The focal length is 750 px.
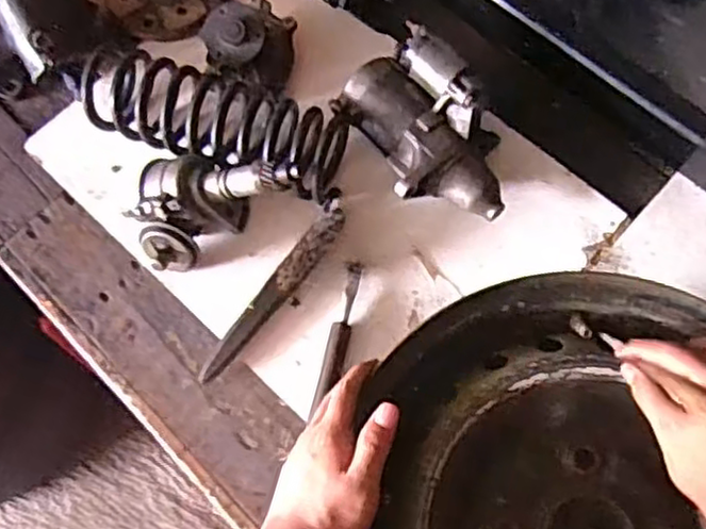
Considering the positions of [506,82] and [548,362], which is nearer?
[548,362]

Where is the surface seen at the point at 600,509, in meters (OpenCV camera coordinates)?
(0.179, 0.176, 0.521)

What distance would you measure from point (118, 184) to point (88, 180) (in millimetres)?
30

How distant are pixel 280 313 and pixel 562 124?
36.1cm

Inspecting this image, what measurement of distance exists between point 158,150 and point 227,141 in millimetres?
74

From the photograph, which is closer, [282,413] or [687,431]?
[687,431]

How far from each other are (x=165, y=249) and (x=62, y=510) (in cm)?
85.0

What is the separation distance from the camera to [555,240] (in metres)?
0.729

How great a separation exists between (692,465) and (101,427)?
3.741ft

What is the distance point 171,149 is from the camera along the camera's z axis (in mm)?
756

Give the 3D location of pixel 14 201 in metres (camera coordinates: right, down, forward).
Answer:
(-0.351, -0.065, 0.807)

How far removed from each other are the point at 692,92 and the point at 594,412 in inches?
15.32

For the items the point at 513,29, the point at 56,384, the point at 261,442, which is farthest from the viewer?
the point at 56,384

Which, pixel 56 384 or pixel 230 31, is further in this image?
pixel 56 384

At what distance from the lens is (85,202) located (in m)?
0.791

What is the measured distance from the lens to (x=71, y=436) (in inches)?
52.01

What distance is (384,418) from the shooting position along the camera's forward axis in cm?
48.8

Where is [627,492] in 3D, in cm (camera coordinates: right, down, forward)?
(20.0, 16.5, 52.3)

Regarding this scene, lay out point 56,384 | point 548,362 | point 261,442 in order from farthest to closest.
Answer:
point 56,384, point 261,442, point 548,362

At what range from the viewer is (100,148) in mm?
795

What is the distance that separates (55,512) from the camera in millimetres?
1356

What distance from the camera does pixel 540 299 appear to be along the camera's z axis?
22.15 inches

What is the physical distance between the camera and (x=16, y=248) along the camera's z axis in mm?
790
